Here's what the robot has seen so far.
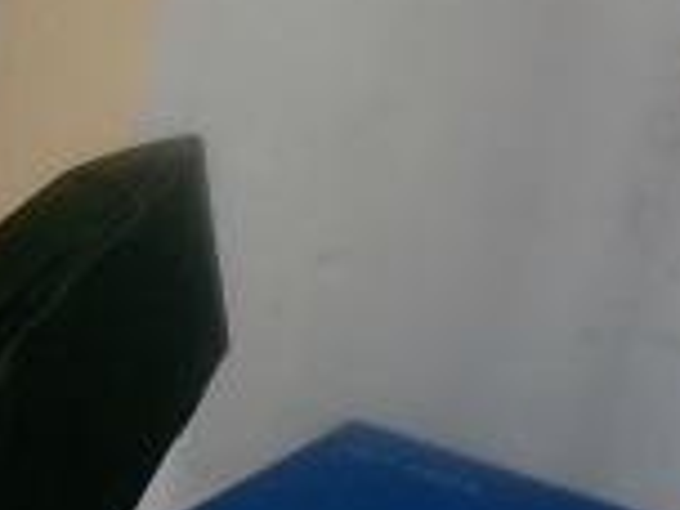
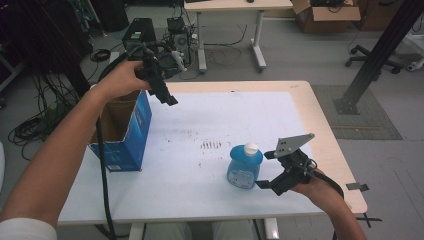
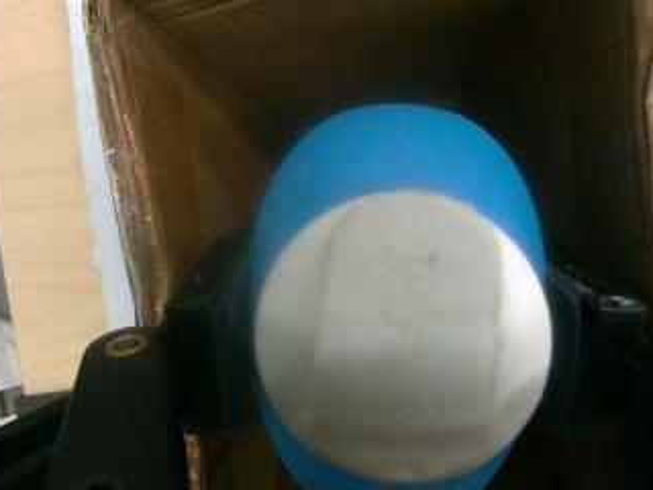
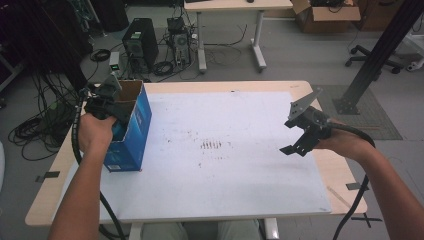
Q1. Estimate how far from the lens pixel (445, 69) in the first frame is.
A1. Around 33.5cm.

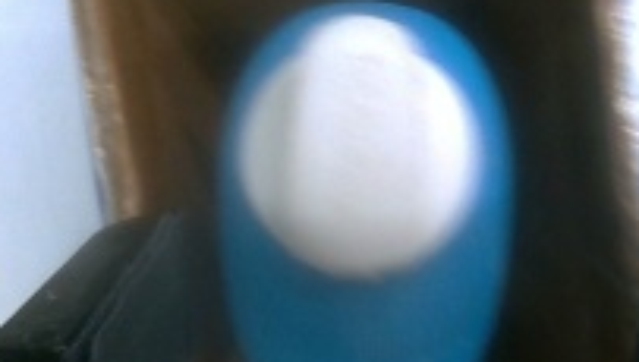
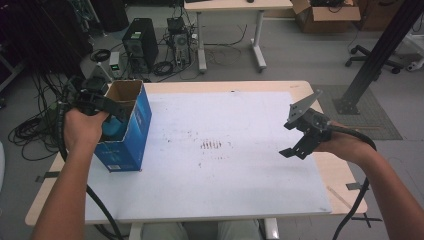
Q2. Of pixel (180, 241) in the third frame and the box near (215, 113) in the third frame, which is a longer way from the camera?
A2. The box near (215, 113) in the third frame, by depth.

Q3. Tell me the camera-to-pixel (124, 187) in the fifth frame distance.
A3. I'd estimate 13.3cm.

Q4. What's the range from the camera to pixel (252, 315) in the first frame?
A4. I'd say 38.0cm.

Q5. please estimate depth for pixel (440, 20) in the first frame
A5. The camera is 33.3cm from pixel (440, 20) in the first frame.

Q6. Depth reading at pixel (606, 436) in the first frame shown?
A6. Close to 32.5cm.

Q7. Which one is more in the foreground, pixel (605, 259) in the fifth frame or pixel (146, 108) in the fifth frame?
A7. The closer one is pixel (605, 259) in the fifth frame.

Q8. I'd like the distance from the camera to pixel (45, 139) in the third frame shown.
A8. 28.5cm.

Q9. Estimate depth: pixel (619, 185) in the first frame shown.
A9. It's 31.2cm away.

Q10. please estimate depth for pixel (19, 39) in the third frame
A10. Roughly 28.6cm.

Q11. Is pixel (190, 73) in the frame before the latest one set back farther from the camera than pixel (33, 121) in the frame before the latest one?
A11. No

